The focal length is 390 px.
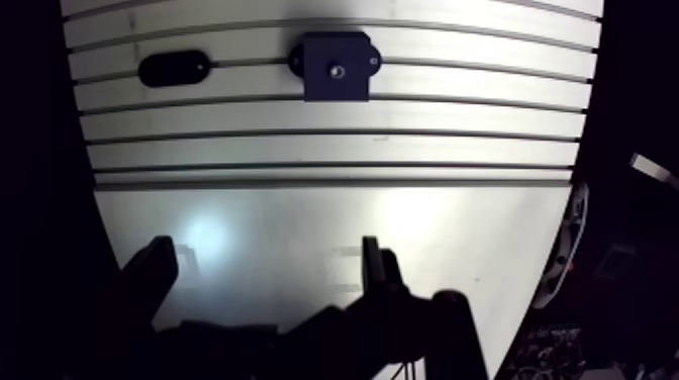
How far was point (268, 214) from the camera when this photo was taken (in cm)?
57.9

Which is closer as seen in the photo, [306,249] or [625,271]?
[306,249]

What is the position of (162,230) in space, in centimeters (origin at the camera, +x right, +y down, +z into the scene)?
(-28.3, 4.9, 58.7)

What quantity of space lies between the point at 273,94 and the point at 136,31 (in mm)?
215

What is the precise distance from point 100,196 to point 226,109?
0.877 ft

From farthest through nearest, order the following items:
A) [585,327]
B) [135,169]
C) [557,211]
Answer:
[585,327]
[557,211]
[135,169]

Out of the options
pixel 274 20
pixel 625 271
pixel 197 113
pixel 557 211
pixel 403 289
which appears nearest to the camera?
pixel 403 289

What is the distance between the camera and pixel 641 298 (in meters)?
2.164

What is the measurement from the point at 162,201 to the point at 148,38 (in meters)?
0.248

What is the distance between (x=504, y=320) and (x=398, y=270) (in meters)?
0.697

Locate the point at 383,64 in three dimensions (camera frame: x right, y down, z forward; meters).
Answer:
(0.063, -0.178, 0.481)

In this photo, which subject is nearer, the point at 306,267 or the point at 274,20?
the point at 274,20

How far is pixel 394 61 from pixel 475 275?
1.308 feet

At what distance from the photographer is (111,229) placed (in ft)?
1.914

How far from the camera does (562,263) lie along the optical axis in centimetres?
63.0

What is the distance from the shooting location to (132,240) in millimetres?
596

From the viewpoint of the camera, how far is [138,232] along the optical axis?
23.18 inches

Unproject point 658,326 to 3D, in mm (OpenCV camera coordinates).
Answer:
(2841, 1112, 2389)

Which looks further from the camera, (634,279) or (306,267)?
(634,279)

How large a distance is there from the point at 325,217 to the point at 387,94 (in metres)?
0.205

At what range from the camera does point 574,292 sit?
2059mm

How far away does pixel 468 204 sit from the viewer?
580mm

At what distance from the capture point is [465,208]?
584mm
